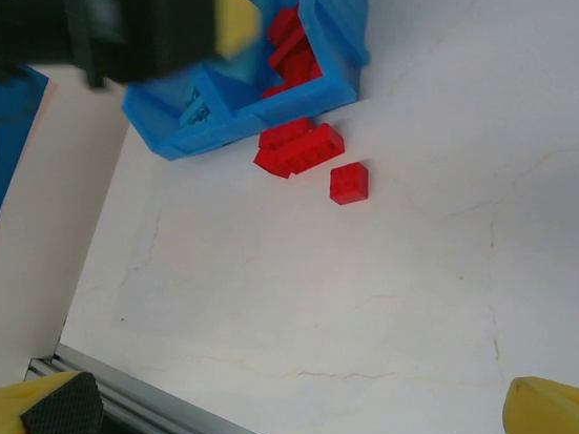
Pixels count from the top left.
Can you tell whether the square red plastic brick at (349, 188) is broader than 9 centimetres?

No

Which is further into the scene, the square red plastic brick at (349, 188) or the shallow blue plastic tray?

The shallow blue plastic tray

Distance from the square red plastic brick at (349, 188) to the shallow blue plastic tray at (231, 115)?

Approximately 18 centimetres

